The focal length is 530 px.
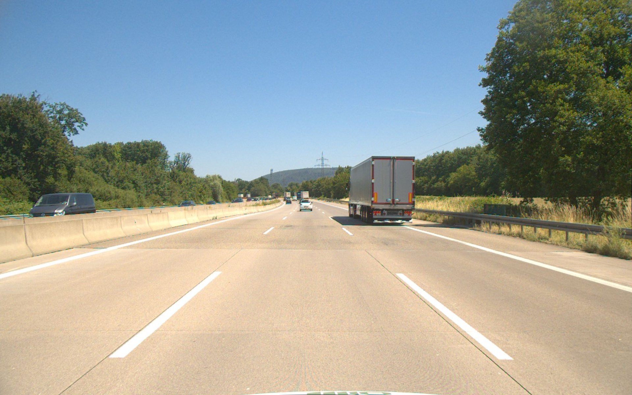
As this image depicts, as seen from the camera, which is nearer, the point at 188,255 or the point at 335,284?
the point at 335,284

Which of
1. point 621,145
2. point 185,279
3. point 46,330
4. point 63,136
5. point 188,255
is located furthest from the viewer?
point 63,136

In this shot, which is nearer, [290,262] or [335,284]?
[335,284]

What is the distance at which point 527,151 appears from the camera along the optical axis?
109 ft

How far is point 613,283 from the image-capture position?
9.87 meters

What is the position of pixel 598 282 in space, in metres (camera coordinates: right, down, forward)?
(5.20, 1.58, 9.95)

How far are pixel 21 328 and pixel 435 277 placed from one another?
7198 millimetres

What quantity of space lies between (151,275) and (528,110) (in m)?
26.7

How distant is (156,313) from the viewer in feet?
23.1

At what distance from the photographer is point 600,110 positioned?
28.9m

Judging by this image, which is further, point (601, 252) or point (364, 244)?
point (364, 244)

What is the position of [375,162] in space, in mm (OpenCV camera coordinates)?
(3080, -1711, 30279)

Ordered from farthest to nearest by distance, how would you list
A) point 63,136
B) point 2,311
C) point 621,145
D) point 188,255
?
1. point 63,136
2. point 621,145
3. point 188,255
4. point 2,311

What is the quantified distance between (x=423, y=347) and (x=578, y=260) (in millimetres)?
9911

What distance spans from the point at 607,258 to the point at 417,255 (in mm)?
5036

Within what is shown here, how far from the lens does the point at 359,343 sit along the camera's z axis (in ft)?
18.0

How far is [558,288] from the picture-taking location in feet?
30.7

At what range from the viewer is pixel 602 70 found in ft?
89.0

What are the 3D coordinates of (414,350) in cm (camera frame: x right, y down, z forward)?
(94, 150, 534)

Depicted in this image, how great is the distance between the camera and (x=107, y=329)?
20.3 feet

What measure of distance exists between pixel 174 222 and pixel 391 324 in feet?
77.4

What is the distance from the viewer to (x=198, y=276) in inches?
411

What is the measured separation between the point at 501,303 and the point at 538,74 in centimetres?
2520
